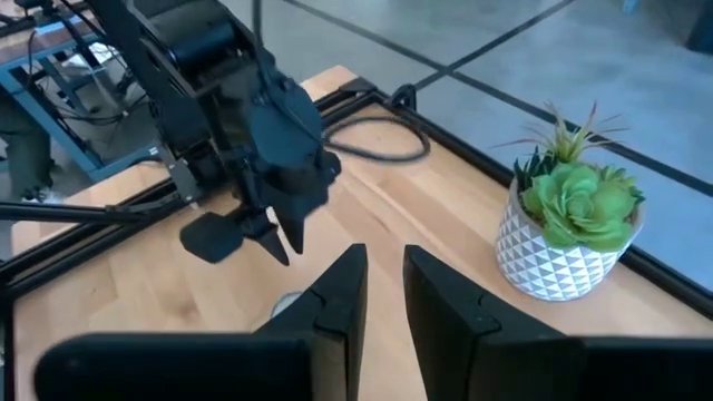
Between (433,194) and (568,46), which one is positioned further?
(568,46)

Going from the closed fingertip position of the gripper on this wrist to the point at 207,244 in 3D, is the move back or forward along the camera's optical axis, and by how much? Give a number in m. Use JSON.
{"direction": "forward", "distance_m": 0.214}

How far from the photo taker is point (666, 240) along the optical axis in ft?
4.47

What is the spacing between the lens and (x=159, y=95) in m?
0.51

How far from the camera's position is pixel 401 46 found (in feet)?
8.82

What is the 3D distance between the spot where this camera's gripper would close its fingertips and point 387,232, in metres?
0.44

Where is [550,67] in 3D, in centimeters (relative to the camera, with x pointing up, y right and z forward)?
(81.5, 121.4, 222.3)

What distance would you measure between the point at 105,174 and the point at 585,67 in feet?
9.01

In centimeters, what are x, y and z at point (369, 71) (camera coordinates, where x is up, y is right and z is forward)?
(87.7, 9.9, 249.3)

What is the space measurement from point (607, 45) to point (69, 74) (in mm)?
3725

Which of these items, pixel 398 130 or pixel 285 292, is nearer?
pixel 285 292

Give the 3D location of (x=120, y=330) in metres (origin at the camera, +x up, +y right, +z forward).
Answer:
(-0.183, -0.326, 0.500)

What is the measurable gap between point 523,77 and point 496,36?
59.7cm

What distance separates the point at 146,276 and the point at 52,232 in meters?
0.24

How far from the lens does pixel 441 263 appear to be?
0.09m

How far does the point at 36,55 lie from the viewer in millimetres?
1364

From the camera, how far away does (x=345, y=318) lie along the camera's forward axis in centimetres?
6.3

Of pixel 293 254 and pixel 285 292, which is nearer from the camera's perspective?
pixel 285 292

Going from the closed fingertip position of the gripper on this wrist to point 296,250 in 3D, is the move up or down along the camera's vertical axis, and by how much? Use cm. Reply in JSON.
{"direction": "down", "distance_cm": 4.4}

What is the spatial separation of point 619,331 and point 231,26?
1.691 feet

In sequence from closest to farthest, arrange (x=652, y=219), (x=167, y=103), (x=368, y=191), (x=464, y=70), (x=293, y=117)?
(x=293, y=117) → (x=167, y=103) → (x=368, y=191) → (x=652, y=219) → (x=464, y=70)

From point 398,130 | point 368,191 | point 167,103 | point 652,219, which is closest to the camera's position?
point 167,103

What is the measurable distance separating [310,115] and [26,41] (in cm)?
167.9

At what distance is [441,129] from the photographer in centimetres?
66.8

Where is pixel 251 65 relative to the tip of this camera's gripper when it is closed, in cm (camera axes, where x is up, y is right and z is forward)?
(11.7, -8.7, 15.7)

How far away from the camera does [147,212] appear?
2.013 ft

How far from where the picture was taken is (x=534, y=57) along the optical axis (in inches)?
91.29
